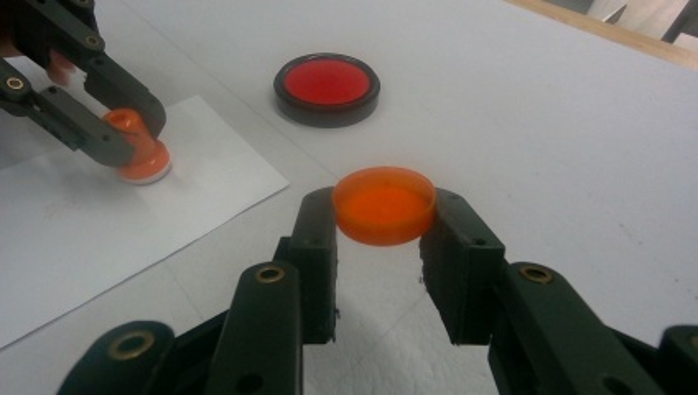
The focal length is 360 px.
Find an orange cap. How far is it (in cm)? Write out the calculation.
Position in the image: (148, 167)
Edges: (129, 109), (148, 182)
Size in the image = sqrt((148 - 129)^2 + (182 - 109)^2) = 75 px
Actual size ≈ 3.6 cm
Distance = focal length * actual size / size in the image = 360 * 3.6 / 75 = 17.3 cm
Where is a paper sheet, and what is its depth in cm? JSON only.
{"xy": [91, 226], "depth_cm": 16.6}
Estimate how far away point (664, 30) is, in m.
1.616
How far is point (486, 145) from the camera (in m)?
0.216
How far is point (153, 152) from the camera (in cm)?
17.8
